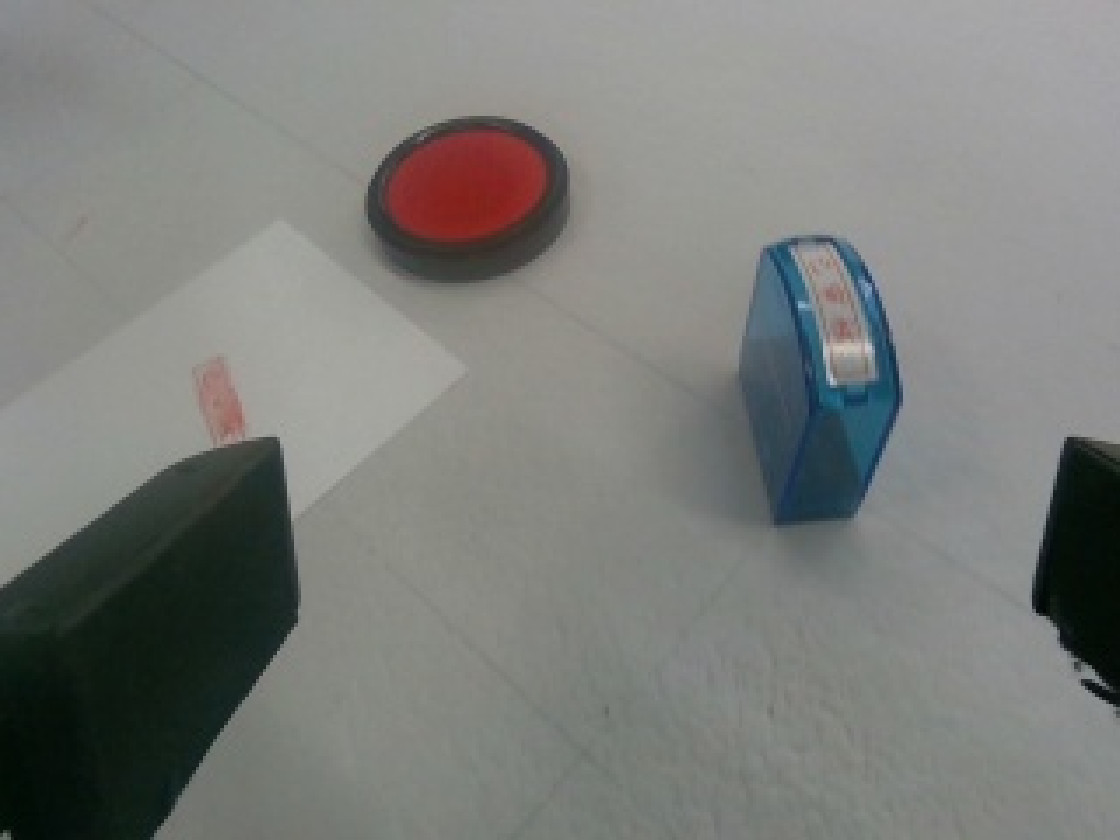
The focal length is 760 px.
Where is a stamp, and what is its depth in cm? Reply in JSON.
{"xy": [817, 376], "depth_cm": 15.3}
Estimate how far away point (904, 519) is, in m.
0.193
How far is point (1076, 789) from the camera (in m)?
0.158
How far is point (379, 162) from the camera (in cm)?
28.5
